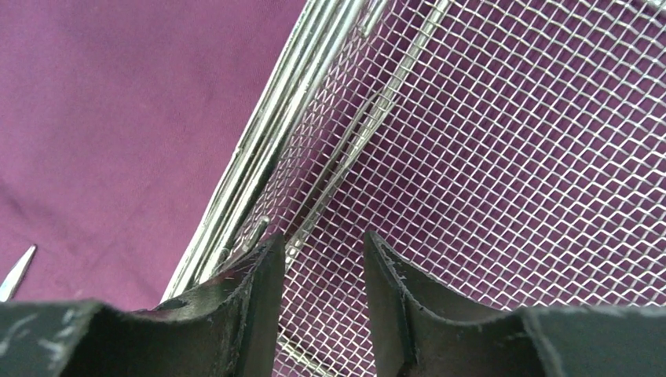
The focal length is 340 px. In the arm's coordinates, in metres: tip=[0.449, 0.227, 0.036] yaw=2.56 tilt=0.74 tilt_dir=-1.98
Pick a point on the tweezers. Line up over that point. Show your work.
Tweezers: at (15, 276)
Going straight down, the gripper lands at: (328, 229)
Offset right in the image: about -0.189 m
Offset up in the image: about -0.038 m
Image right, in the arm's axes = (cos(yaw), sin(yaw)) = (cos(2.56), sin(2.56)) = (-0.836, 0.549)
Image up, in the arm's axes = (-sin(yaw), cos(yaw)) = (-0.549, -0.836)
Move = offset right * image right + offset up * image up = -0.189 * (-0.836, 0.549) + (-0.038) * (-0.549, -0.836) = (0.179, -0.072) m
Target = tip + move = (0.449, 0.227) + (0.179, -0.072) = (0.628, 0.155) m
Distance to move = sqrt(0.179^2 + (-0.072)^2) = 0.193 m
Lined up to begin with (within 0.02 m)? 0.193 >= 0.02, so no
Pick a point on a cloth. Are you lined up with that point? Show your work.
Cloth: at (135, 76)
Going straight down, the gripper lands at: (328, 229)
Offset right in the image: about -0.096 m
Offset up in the image: about 0.072 m
Image right, in the arm's axes = (cos(yaw), sin(yaw)) = (cos(2.56), sin(2.56)) = (-0.836, 0.549)
Image up, in the arm's axes = (-sin(yaw), cos(yaw)) = (-0.549, -0.836)
Move = offset right * image right + offset up * image up = -0.096 * (-0.836, 0.549) + 0.072 * (-0.549, -0.836) = (0.041, -0.113) m
Target = tip + move = (0.449, 0.227) + (0.041, -0.113) = (0.490, 0.114) m
Distance to move = sqrt(0.041^2 + (-0.113)^2) = 0.120 m
Lined up (within 0.02 m)? 0.120 >= 0.02, so no
